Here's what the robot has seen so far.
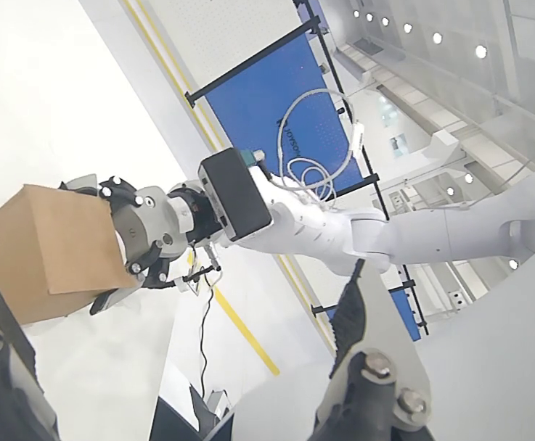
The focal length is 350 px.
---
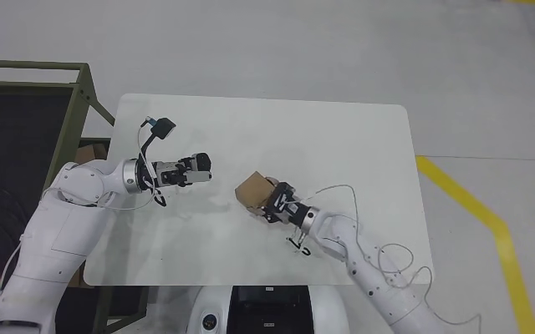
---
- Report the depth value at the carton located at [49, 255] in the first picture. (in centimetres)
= 19.2
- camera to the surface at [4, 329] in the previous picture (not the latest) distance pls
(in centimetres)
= 6.8
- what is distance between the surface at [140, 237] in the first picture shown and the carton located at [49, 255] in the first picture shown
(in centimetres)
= 10.3
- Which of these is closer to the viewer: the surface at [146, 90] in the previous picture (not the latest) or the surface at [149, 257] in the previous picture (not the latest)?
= surface at [149, 257] in the previous picture (not the latest)
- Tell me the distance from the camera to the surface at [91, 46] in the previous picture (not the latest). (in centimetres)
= 57.0
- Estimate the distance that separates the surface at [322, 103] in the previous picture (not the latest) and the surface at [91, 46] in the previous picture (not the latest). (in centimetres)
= 272.1
